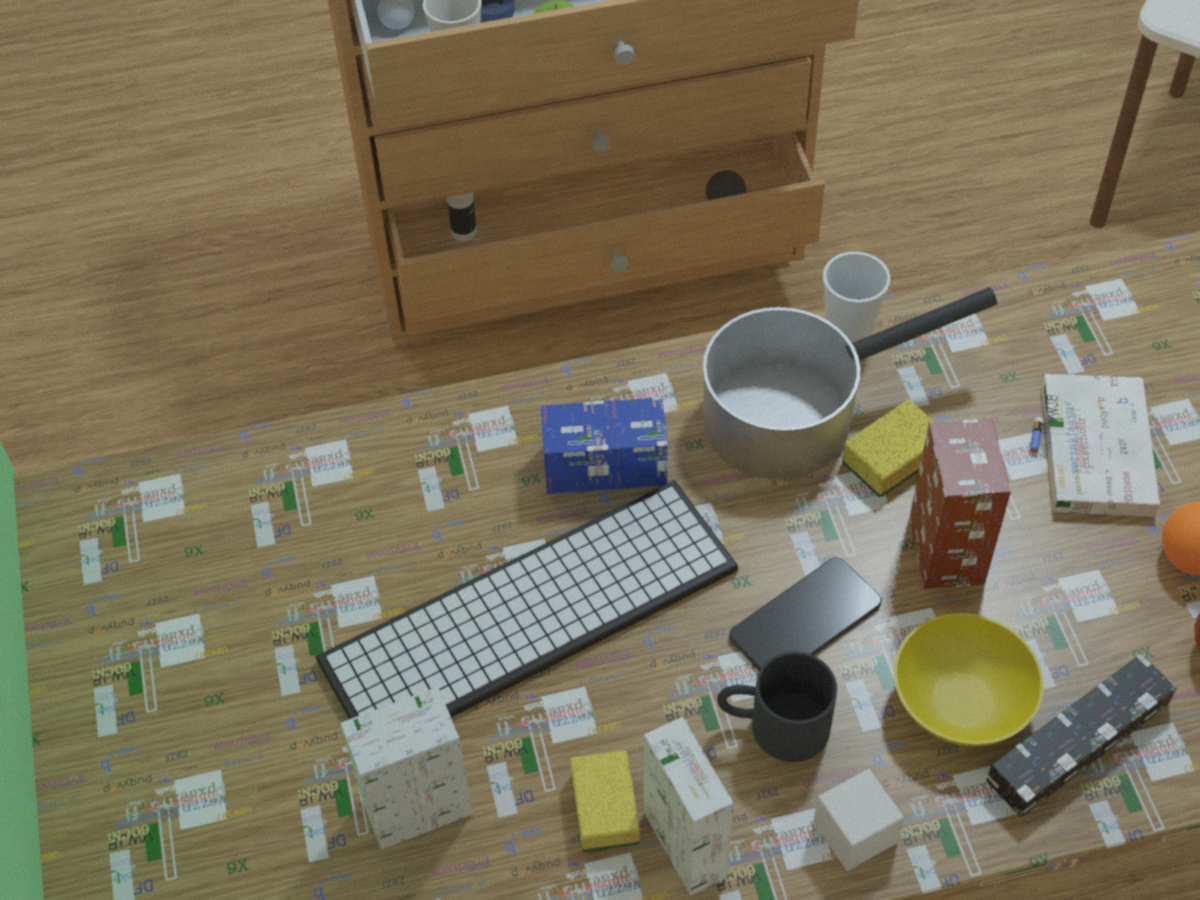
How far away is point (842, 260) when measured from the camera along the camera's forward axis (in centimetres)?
210.2

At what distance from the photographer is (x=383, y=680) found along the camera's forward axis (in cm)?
187.8

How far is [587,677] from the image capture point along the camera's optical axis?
189.2cm

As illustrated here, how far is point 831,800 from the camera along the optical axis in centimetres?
174.2

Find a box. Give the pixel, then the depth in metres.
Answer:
[1099, 445], 2.021 metres

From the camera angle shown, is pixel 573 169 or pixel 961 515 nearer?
pixel 961 515

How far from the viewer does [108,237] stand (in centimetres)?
327.6

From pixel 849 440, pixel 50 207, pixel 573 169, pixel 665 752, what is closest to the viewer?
pixel 665 752

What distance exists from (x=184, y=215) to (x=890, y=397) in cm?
165.7

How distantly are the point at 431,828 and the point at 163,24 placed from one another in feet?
7.492

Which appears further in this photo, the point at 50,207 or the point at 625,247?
the point at 50,207

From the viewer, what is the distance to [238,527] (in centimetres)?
201.0

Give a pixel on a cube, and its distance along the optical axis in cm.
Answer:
[858,819], 173.0 cm

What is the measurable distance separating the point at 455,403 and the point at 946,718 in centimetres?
65.7

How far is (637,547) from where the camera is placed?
1.964 m

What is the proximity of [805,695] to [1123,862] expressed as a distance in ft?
2.979

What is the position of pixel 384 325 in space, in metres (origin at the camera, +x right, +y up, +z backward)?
(-0.368, 0.212, -3.143)

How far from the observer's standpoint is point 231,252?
324.9cm

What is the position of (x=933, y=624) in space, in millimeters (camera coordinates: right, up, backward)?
(339, -177, -1870)
